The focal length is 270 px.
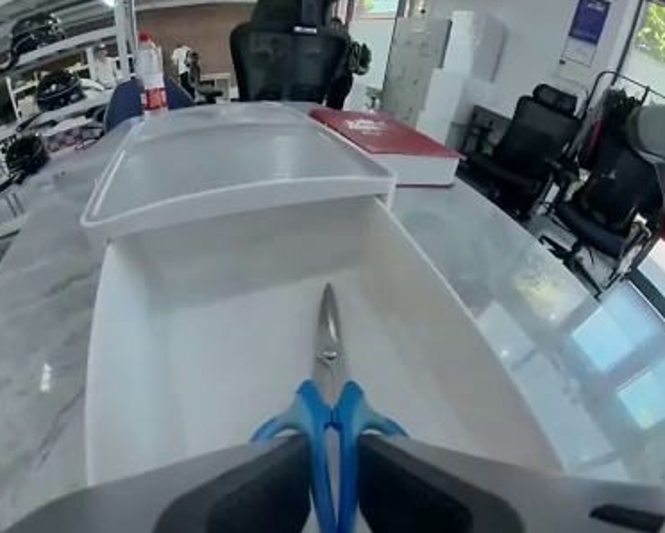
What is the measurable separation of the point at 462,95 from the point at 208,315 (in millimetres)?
3180

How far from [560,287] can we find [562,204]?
67.64 inches

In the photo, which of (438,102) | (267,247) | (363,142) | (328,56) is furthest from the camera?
(438,102)

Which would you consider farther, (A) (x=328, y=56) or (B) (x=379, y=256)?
(A) (x=328, y=56)

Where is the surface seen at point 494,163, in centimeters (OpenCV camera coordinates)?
(110.8, -73.9, 169.4)

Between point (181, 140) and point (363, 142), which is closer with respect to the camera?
point (181, 140)

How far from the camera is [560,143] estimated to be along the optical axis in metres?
1.598

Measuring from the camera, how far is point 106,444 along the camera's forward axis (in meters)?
0.065

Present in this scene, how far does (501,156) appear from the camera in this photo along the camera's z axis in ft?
6.070

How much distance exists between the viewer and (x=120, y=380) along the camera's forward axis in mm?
93

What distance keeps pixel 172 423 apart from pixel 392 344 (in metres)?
0.133

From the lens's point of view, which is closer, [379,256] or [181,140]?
[379,256]

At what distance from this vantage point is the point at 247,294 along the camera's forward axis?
0.591 feet

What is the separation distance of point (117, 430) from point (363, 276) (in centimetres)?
17.0

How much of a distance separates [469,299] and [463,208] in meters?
0.198

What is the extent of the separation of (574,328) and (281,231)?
29.7 centimetres

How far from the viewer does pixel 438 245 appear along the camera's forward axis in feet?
0.939

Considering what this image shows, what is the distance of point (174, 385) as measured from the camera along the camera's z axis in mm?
126

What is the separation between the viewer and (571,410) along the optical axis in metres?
0.149

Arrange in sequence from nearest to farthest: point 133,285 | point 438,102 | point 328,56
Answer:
point 133,285 → point 328,56 → point 438,102

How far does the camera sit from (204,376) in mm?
134

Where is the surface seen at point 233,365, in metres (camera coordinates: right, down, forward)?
(-0.057, 0.056, 0.141)

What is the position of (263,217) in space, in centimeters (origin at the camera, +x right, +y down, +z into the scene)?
(-4.1, -3.0, 16.1)
